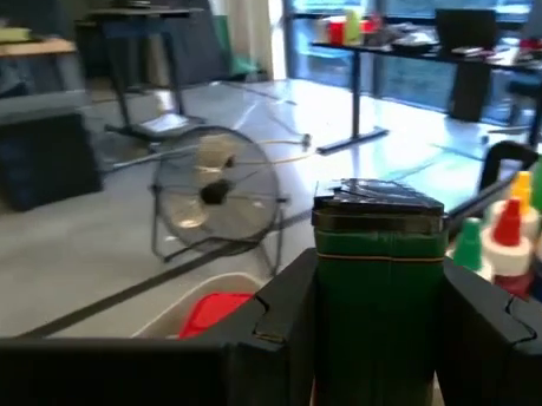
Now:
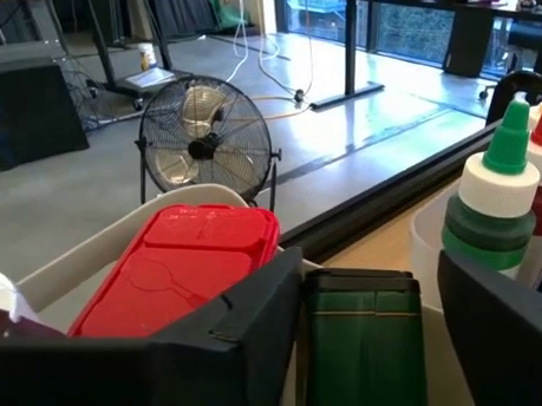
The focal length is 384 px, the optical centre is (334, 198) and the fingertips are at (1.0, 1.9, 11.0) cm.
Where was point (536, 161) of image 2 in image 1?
[495, 257]
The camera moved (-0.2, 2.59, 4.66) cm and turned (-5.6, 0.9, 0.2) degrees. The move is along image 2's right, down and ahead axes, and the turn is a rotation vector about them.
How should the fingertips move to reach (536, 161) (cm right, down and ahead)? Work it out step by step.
In image 1: (495, 257)
Lens distortion: small
With the camera's turn undone = (495, 257) rotated by (5.6, -0.9, -0.2) degrees = (487, 218)
Shift in y = 218 − 161 = 57 px
Pixels from centre = 218 − 198 = 20 px
Depth = (focal length × move down − pixels from centre × move ahead) ÷ shift = (384 × 2.59 − 20 × 4.66) ÷ 57 = (994.56 − 93.2) ÷ 57 = 901.36 ÷ 57 = 15.8 cm
Right of the camera = (x − centre x) × depth ÷ focal length = (536 − 334) × 15.8 ÷ 384 = 8.3 cm
Down from the camera = (y − centre y) × depth ÷ focal length = (161 − 198) × 15.8 ÷ 384 = -1.5 cm
From the fingertips = (right, down, depth) − fingertips = (8.3, -1.5, 15.8) − (1.0, 1.9, 11.0) = (7.3, -3.4, 4.8) cm
Between the fingers? no
